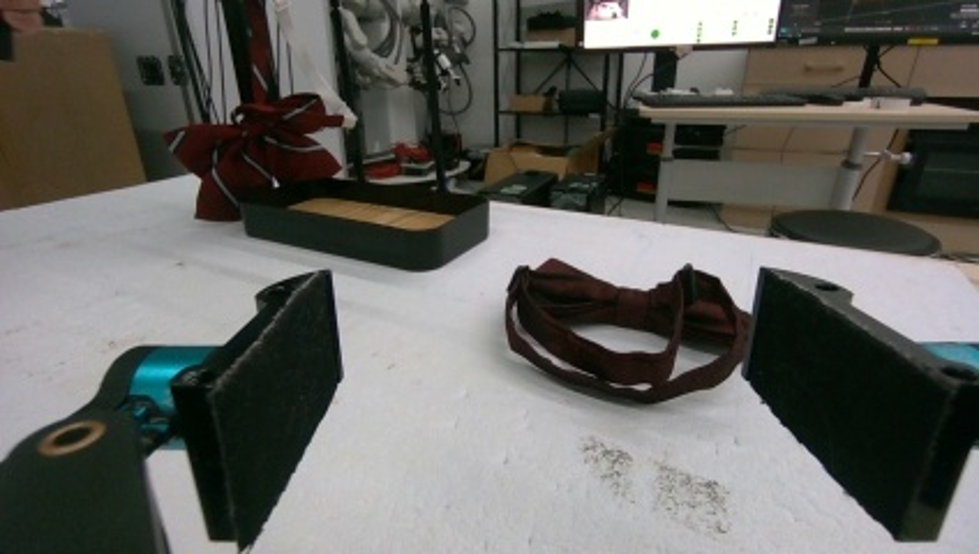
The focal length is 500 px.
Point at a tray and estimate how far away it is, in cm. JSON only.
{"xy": [432, 234], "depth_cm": 33.5}
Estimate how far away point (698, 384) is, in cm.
20.0
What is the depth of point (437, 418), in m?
0.204
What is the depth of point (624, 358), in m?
0.202
